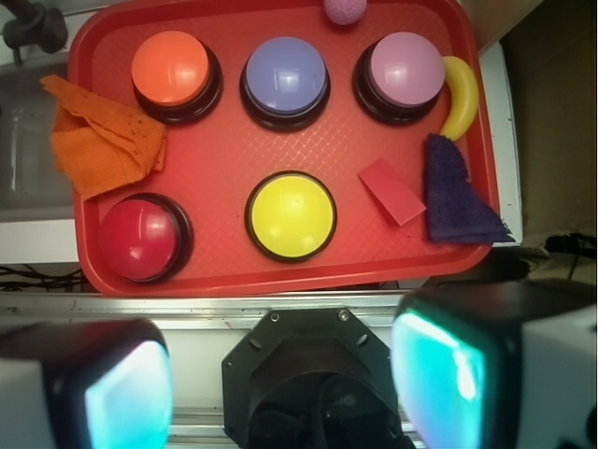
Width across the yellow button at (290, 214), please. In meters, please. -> 0.082
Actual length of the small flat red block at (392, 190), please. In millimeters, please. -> 66
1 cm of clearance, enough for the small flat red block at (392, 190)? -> no
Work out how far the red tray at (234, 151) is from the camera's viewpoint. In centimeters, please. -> 30.9
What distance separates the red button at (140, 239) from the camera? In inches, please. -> 10.9
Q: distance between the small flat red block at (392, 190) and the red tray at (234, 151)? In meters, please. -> 0.160
